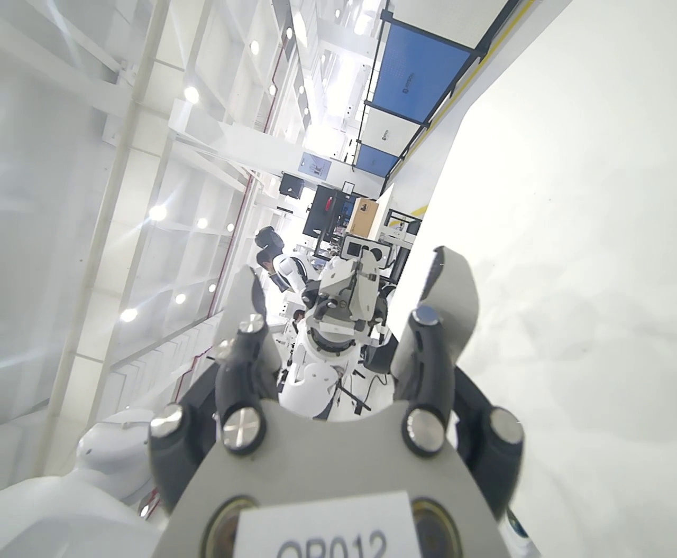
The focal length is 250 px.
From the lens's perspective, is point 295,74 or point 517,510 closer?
point 517,510

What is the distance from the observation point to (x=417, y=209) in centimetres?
299.8

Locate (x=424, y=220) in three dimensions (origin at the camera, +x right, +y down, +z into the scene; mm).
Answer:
(213, -117, 613)

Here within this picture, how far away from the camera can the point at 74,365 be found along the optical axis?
3.554m

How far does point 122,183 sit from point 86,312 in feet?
6.574

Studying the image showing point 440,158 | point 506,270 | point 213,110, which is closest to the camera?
point 506,270

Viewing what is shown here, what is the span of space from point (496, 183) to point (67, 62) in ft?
15.357

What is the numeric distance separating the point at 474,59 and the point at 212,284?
642.4 cm

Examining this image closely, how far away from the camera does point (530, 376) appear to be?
0.689 feet

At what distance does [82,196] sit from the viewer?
3.122 metres

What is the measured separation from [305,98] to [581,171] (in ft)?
23.529

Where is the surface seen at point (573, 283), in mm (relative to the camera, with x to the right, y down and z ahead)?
(195, 15, 202)

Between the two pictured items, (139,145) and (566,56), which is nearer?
(566,56)

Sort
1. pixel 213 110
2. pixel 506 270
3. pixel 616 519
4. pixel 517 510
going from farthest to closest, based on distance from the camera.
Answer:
1. pixel 213 110
2. pixel 506 270
3. pixel 517 510
4. pixel 616 519

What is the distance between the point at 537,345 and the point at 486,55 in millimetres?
3217

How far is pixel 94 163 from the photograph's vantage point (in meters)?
3.135

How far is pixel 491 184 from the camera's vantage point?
373 millimetres

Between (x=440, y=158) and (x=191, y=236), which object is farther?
(x=191, y=236)

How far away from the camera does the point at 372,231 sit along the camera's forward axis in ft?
5.959

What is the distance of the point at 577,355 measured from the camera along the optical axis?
7.11 inches

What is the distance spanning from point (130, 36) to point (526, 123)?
5.038m

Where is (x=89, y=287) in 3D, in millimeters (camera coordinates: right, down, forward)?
(-3740, 324, 3446)

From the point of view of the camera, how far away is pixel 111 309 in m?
3.535
